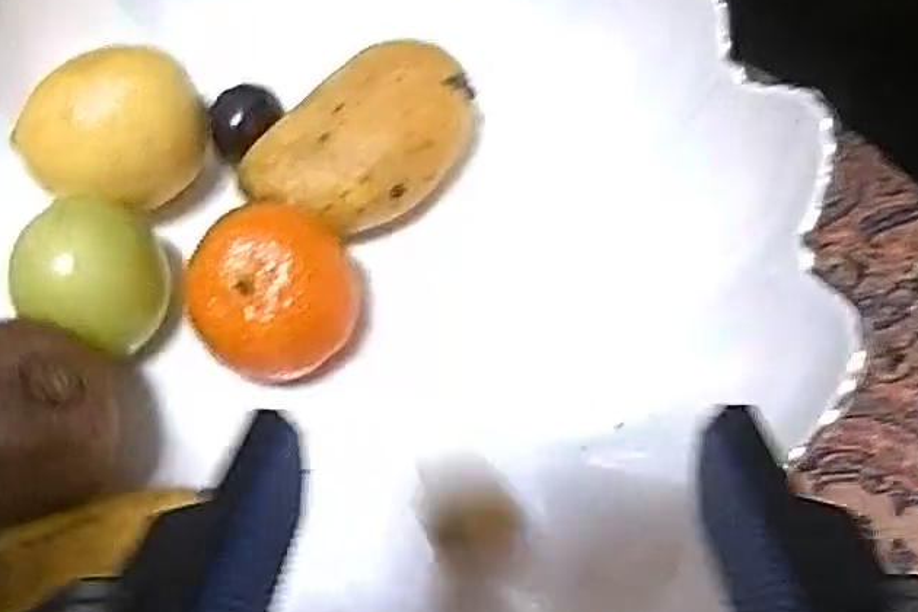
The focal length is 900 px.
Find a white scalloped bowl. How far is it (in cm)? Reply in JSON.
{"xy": [611, 276], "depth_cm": 25.3}
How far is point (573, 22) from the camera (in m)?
0.272
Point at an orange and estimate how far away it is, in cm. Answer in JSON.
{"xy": [270, 276], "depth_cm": 22.5}
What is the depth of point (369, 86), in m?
0.262
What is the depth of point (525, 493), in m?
0.225
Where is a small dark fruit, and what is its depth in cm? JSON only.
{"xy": [246, 111], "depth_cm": 27.3}
